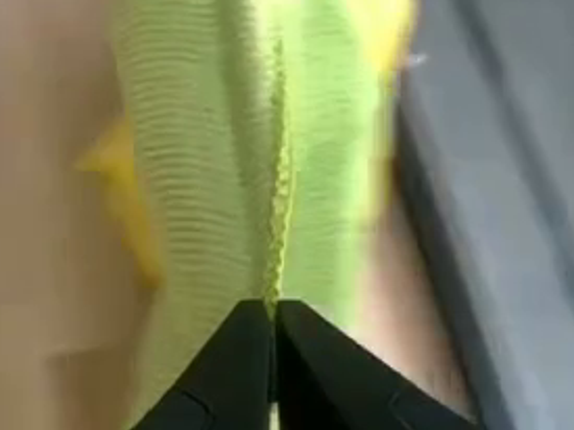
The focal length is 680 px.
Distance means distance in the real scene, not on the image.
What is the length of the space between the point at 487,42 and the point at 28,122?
6.307 feet

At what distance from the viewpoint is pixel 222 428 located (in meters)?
0.065

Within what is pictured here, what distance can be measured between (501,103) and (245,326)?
1960 millimetres

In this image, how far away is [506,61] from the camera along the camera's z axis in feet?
6.645

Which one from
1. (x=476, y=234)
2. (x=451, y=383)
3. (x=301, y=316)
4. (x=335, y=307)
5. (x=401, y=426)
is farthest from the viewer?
(x=476, y=234)

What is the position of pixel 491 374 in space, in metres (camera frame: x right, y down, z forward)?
(0.100, 0.079, 0.350)

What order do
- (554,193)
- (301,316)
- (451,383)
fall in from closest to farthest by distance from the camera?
(301,316), (451,383), (554,193)

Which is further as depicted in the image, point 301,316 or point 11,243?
point 11,243

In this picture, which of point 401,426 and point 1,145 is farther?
point 1,145

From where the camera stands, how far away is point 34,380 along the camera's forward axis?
235mm

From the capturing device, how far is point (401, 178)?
1.206ft

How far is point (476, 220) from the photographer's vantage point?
5.549 feet

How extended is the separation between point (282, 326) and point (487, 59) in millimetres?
2017

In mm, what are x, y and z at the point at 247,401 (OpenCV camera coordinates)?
(-4, 20, 71)

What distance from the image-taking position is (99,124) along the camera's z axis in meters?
0.287

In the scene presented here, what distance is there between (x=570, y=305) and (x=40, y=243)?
5.592 feet

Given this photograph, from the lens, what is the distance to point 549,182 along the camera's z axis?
1.905 metres

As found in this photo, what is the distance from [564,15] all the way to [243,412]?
248.0 centimetres

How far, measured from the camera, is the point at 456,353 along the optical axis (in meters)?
0.344

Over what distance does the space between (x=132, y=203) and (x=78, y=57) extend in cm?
7.3

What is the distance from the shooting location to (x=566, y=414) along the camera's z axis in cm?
159.6

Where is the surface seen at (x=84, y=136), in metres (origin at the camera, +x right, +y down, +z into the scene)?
(-0.086, -0.033, 0.281)

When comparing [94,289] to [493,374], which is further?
[493,374]
